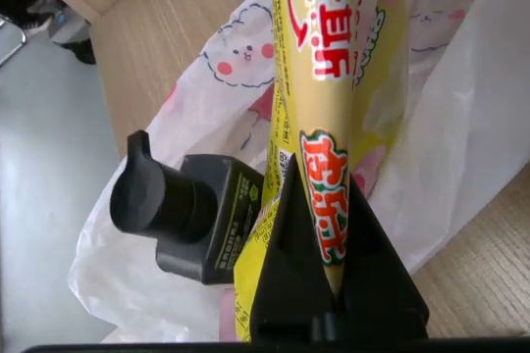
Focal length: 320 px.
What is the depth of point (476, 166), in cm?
17.2
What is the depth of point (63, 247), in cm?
139.2
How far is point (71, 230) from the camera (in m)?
1.406
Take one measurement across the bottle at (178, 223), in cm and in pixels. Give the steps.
Real size ≈ 5.8 cm
Edge pixels: (165, 270), (199, 154)
Size in the image = √((199 - 165)² + (270 - 154)²) = 121 px
